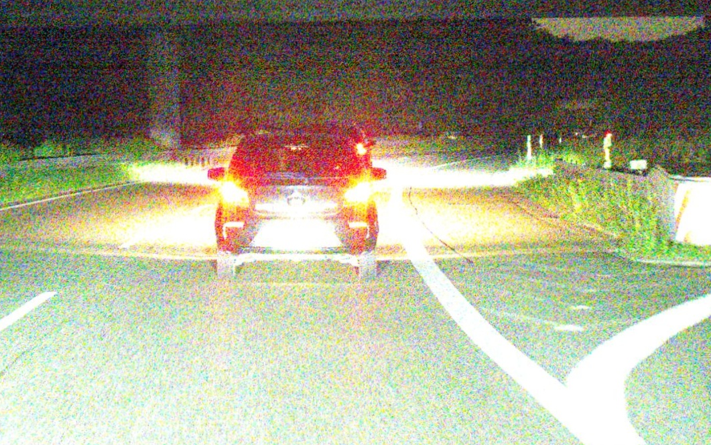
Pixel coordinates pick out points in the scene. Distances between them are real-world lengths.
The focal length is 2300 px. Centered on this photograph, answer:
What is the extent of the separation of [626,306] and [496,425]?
8.28 m

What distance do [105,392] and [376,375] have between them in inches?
76.5

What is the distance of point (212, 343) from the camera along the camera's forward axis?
15941mm

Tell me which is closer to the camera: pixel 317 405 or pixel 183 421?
pixel 183 421

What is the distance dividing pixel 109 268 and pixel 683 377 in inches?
425

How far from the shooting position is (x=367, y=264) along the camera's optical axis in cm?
2201

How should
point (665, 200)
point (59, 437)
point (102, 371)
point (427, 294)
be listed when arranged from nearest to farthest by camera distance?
point (59, 437), point (102, 371), point (427, 294), point (665, 200)

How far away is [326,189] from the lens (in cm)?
2164

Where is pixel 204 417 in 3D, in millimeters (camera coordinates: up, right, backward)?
(-1002, -783, -11908)

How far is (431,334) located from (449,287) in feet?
15.0

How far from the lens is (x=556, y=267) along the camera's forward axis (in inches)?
976

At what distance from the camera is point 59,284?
2149 centimetres

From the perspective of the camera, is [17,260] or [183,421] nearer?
[183,421]

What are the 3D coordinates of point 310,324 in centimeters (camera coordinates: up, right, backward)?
(-78, -35, -1763)

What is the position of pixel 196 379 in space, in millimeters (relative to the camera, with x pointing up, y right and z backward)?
(-928, -948, -13653)

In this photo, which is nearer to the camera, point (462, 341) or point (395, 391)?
point (395, 391)

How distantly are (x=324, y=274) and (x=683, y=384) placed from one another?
974 cm

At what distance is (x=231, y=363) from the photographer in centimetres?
1467

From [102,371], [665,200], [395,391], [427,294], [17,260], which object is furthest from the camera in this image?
[665,200]

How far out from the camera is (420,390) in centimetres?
1317

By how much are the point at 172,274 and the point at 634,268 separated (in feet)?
16.8

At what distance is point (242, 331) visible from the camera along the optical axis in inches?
668

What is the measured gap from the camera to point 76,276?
22.5 metres
